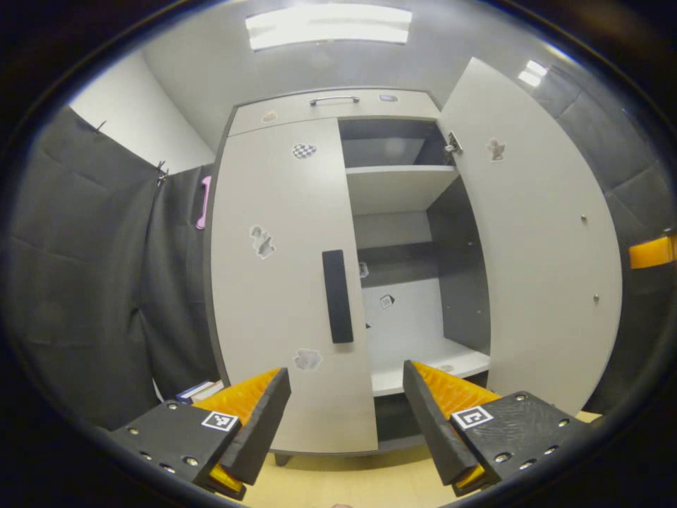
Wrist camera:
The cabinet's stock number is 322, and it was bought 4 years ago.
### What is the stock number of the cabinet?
The cabinet's stock number is 322.

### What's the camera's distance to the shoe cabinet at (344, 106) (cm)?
Approx. 46.1 centimetres

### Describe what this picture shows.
A fisheye view shows a pale cabinet with stickers on it, its right door open onto mostly empty shelves, with two black and orange gripper jaws in front and dark fabric hanging at the sides.

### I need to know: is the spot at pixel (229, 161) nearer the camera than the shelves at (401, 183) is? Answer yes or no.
Yes

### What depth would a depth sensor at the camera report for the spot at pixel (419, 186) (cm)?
Approx. 52.2 centimetres

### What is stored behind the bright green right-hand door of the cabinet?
The right-hand door isn't bright green; it is a pale grey or off-white.

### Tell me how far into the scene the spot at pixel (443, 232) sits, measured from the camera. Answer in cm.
Approx. 60.3 centimetres

